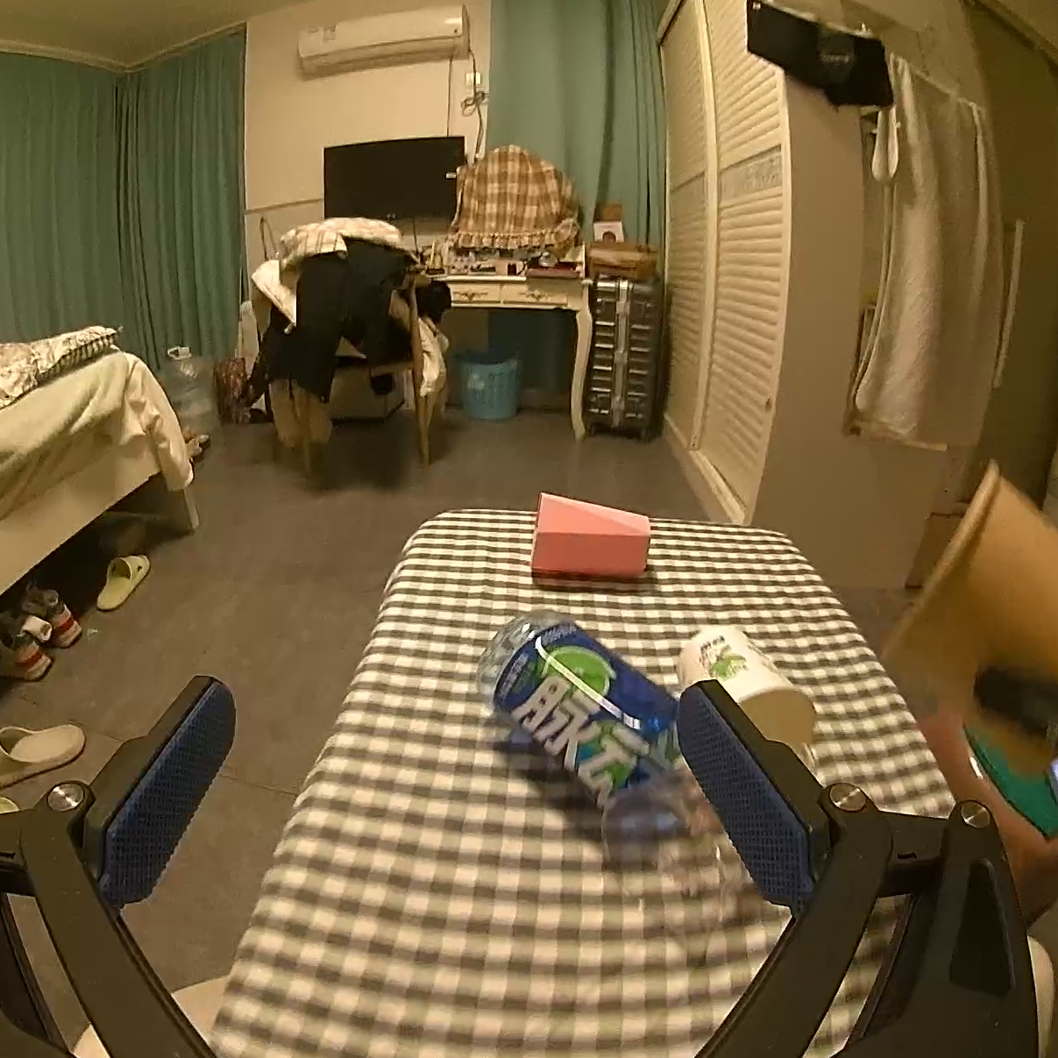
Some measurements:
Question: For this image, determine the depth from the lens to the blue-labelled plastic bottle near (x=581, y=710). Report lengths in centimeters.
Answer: 23.5

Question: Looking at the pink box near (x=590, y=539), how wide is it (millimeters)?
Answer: 60

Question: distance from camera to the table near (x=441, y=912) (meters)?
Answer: 0.196

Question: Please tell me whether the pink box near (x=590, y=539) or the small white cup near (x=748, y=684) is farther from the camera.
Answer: pink box

